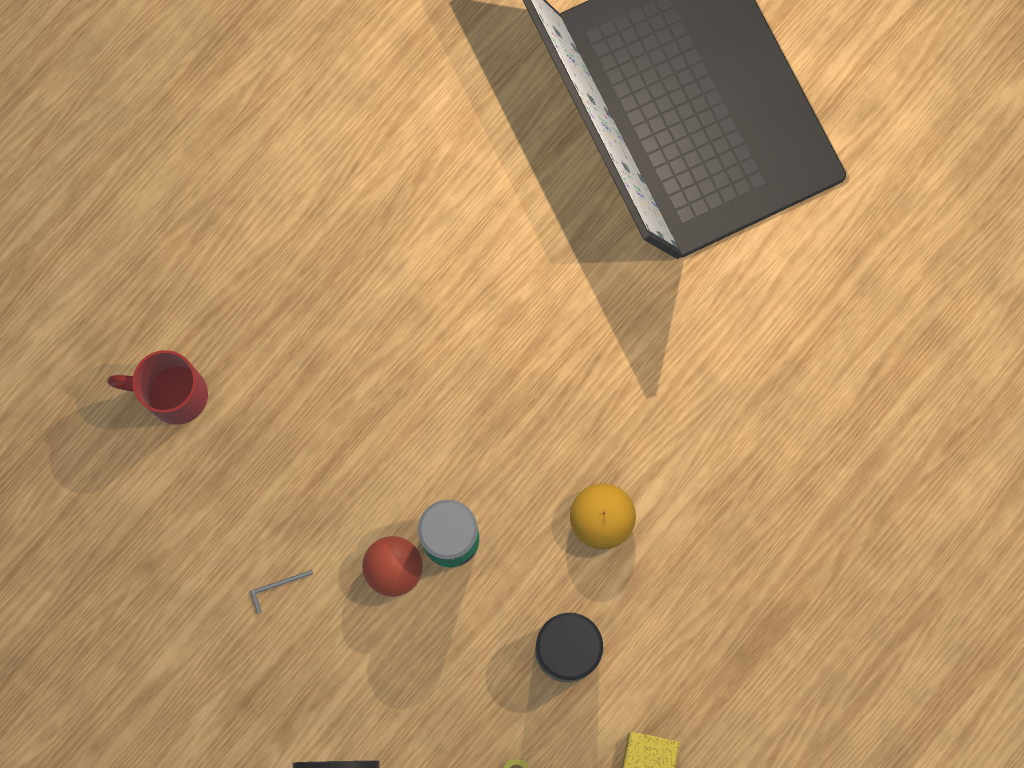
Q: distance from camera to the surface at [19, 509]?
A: 2.33 metres.
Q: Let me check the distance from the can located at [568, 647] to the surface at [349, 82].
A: 0.74 metres.
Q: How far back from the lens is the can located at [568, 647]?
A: 2.20 metres.
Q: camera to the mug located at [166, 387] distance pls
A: 2.35 metres.
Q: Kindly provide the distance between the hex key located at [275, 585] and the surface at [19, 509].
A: 0.31 metres.
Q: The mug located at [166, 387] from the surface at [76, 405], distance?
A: 0.11 metres.
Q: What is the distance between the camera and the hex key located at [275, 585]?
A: 2.31 metres.
